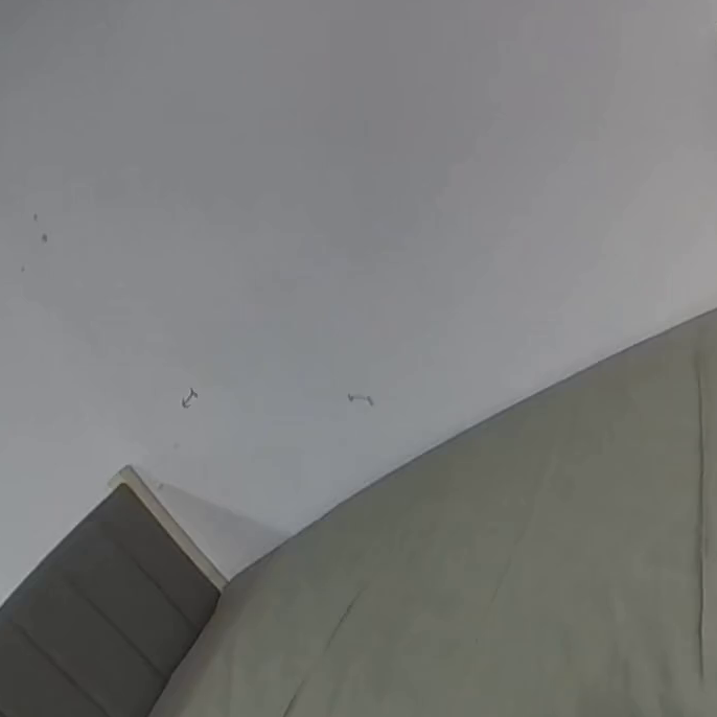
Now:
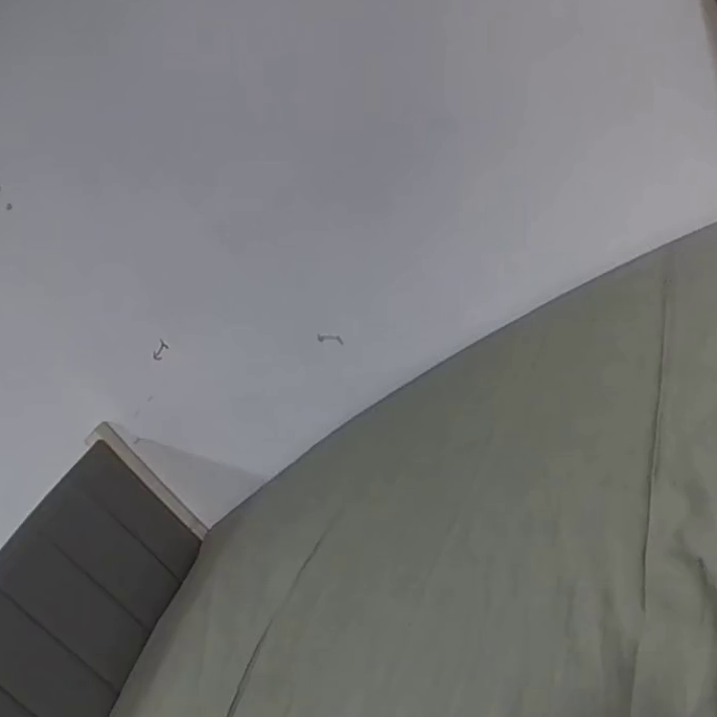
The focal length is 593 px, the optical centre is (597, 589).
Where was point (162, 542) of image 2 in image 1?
[182, 592]
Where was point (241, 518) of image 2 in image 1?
[263, 573]
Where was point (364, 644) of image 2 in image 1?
[408, 709]
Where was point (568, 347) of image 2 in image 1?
[602, 420]
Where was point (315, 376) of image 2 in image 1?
[344, 435]
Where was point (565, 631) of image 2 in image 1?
[624, 704]
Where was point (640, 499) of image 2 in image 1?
[690, 575]
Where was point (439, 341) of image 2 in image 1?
[469, 406]
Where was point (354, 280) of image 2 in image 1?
[388, 342]
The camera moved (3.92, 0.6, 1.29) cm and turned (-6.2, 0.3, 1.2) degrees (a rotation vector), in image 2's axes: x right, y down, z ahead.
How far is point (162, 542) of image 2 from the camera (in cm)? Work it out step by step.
In image 1: (182, 592)
Lens distortion: too large to triangulate
Estimated depth ≈ 110.8 cm
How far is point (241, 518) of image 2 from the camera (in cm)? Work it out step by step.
In image 1: (263, 573)
Lens distortion: too large to triangulate
Estimated depth ≈ 110.1 cm
